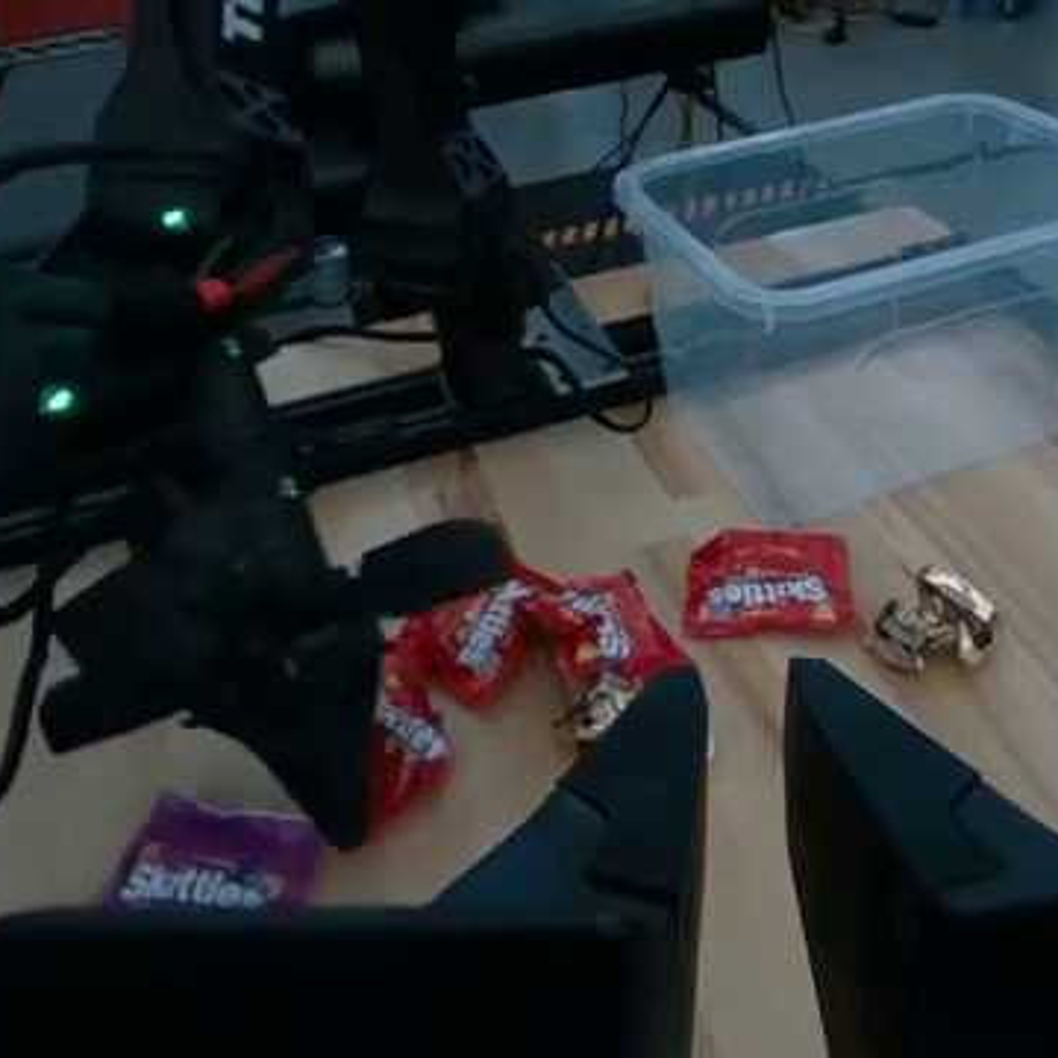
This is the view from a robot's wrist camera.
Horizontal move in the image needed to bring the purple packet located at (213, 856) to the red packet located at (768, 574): right.
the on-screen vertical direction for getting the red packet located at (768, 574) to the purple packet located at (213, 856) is down
